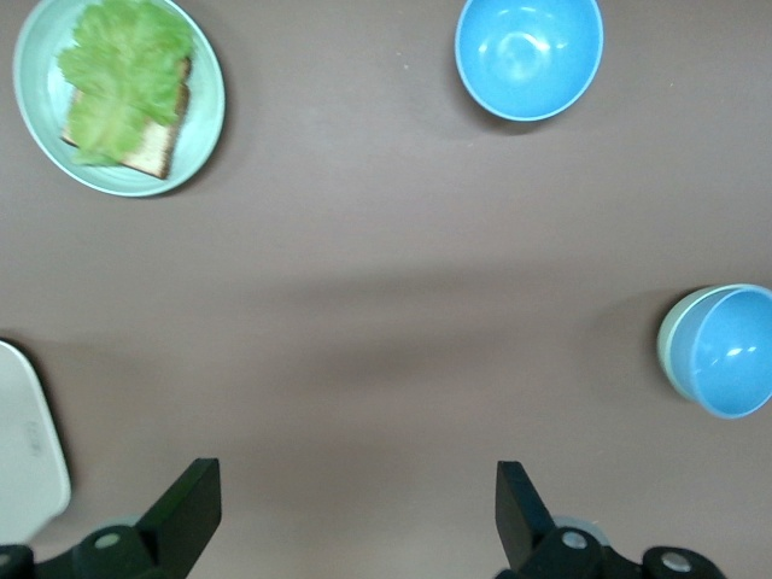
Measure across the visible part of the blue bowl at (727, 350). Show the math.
Physical size ~ 13.3 cm
Opposite edges: (715, 286), (715, 414)
Size in pixels = 414 - 286 = 128 px
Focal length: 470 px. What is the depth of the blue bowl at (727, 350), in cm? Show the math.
Depth = focal length * physical size / size in pixels = 470 * 13.3 / 128 = 48.8 cm
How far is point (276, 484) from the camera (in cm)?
57.0
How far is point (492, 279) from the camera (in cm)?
51.9
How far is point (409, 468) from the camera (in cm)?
56.8
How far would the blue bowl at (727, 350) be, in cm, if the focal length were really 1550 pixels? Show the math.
Depth = focal length * physical size / size in pixels = 1550 * 13.3 / 128 = 161.1 cm
